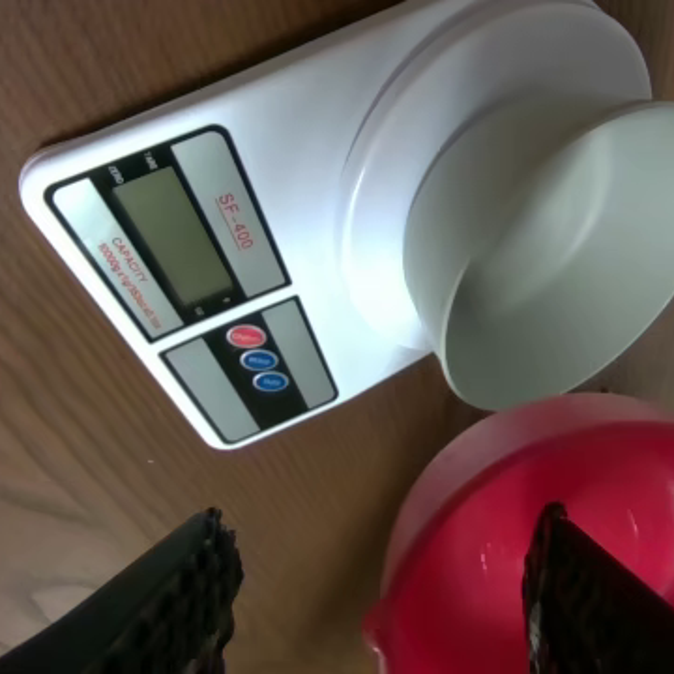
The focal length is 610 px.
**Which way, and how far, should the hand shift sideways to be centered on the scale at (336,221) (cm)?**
left by 1.7 cm

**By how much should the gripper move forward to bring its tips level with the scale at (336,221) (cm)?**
approximately 13.8 cm

